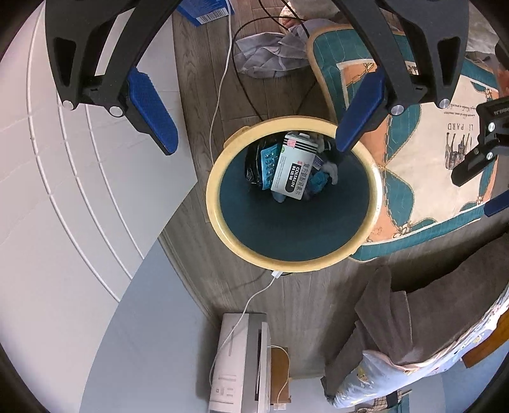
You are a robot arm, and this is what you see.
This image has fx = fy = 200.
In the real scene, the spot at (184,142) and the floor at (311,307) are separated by 922 mm, point to point.
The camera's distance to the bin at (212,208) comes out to 285 mm.
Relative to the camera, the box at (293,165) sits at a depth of 394 mm.
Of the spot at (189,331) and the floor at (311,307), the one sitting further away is the floor at (311,307).
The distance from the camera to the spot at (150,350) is 391 mm.
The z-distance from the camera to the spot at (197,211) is 603 mm.
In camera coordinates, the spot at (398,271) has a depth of 727 mm.
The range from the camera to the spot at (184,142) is 453 mm.
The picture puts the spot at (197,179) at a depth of 545 mm.
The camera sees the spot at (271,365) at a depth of 1087 mm.
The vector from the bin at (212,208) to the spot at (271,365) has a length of 1444 mm.
